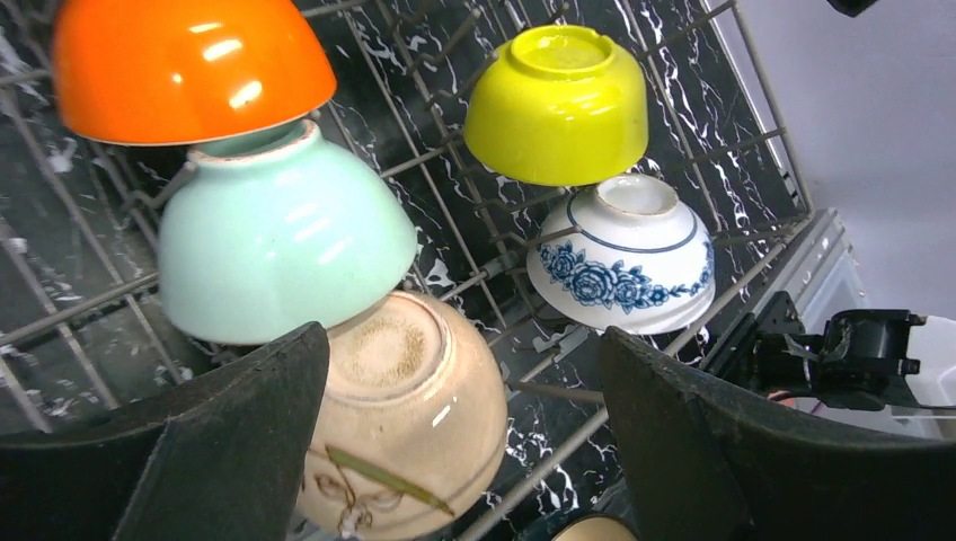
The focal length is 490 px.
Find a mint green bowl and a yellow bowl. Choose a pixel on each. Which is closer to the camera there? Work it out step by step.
Mint green bowl: at (290, 237), depth ~ 19.0 cm
Yellow bowl: at (556, 121), depth ~ 25.0 cm
Comparison: 19.0 < 25.0
Closer: mint green bowl
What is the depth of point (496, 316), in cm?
38.4
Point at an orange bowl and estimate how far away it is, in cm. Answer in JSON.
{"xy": [184, 72], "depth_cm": 18.3}
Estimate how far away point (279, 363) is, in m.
0.110
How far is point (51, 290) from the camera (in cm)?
25.0
